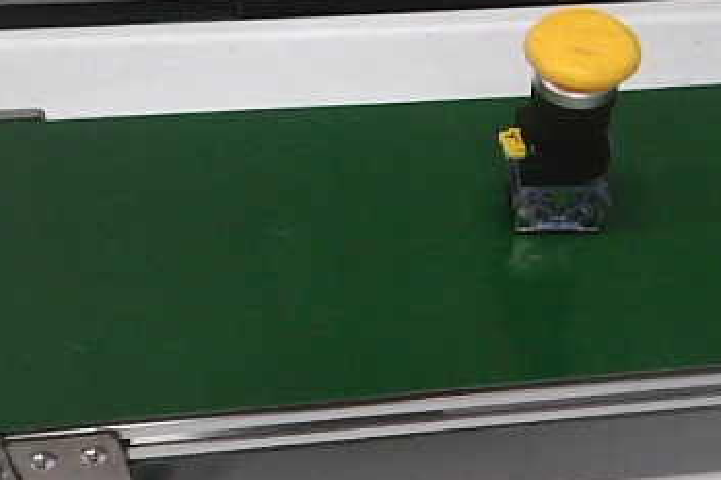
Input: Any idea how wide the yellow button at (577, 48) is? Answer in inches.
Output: I'd estimate 1.5 in.
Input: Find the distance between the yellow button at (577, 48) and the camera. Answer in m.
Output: About 0.332 m.
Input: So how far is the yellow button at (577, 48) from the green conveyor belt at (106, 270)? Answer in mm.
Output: Looks like 180 mm.
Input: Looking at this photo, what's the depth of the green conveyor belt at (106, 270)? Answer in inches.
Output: The green conveyor belt at (106, 270) sits about 14.2 in away.
